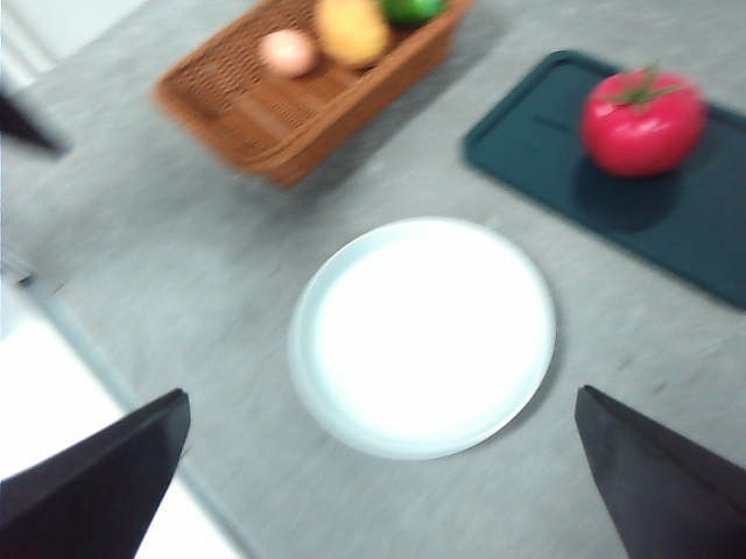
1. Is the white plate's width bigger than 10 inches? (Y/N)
N.
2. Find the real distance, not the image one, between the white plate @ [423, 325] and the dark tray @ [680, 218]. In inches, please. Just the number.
8.1
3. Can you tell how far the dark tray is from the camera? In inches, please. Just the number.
15.4
